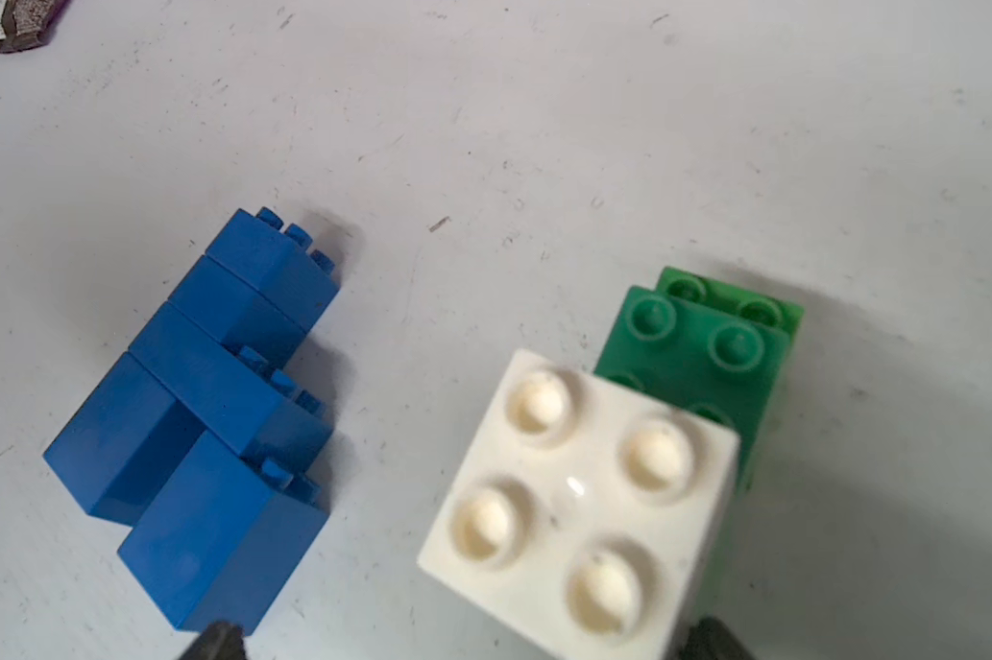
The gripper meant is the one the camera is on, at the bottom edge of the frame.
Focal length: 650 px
Prompt: How far are the fingers' ends from the white brick seen at (583, 513), in cm? No need to be exact. Spell it out.
Response: three centimetres

